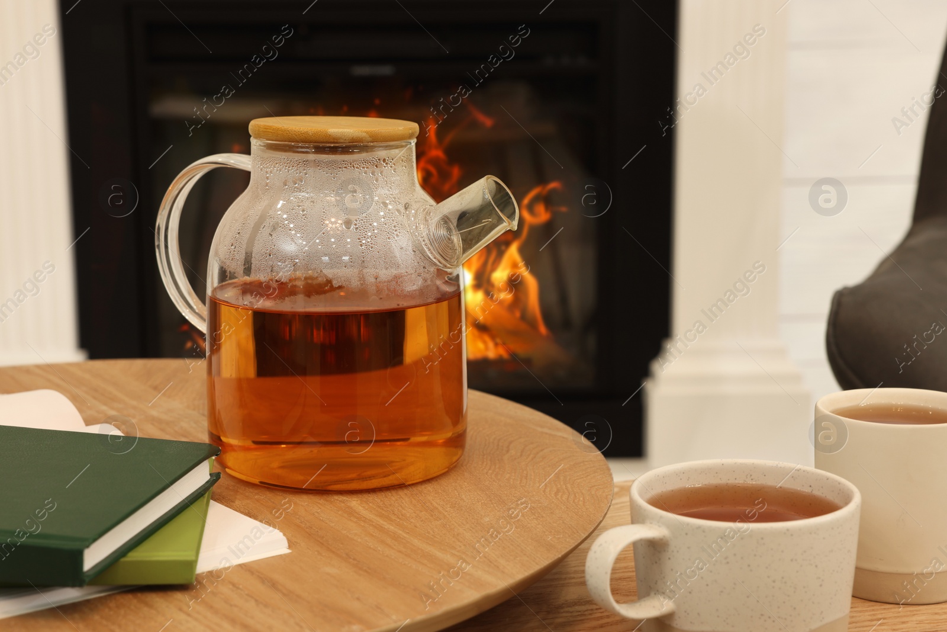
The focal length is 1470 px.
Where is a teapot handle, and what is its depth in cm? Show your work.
Position in the image: (171, 235)
Edge pixels: (175, 305), (200, 159)
Apparent size = sqrt((200 - 175)**2 + (305 - 159)**2) = 148 px
Physical size ~ 7.7 cm
Distance = focal length * physical size / apparent size = 1470 * 7.7 / 148 = 76.5 cm
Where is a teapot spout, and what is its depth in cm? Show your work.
Position in the image: (467, 222)
Edge pixels: (424, 251), (511, 193)
Apparent size = sqrt((511 - 424)**2 + (251 - 193)**2) = 105 px
Physical size ~ 5.2 cm
Distance = focal length * physical size / apparent size = 1470 * 5.2 / 105 = 72.8 cm
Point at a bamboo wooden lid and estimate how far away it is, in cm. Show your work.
Position in the image: (331, 130)
Edge pixels: (250, 128), (416, 130)
Apparent size = sqrt((416 - 250)**2 + (130 - 128)**2) = 166 px
Physical size ~ 7.9 cm
Distance = focal length * physical size / apparent size = 1470 * 7.9 / 166 = 70.0 cm
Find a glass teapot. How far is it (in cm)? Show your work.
Position in the image: (334, 304)
Edge pixels: (331, 116), (337, 489)
Apparent size = sqrt((337 - 331)**2 + (489 - 116)**2) = 373 px
Physical size ~ 18.1 cm
Distance = focal length * physical size / apparent size = 1470 * 18.1 / 373 = 71.3 cm
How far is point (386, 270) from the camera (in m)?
0.71
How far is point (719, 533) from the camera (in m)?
0.59
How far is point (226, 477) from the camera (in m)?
0.73
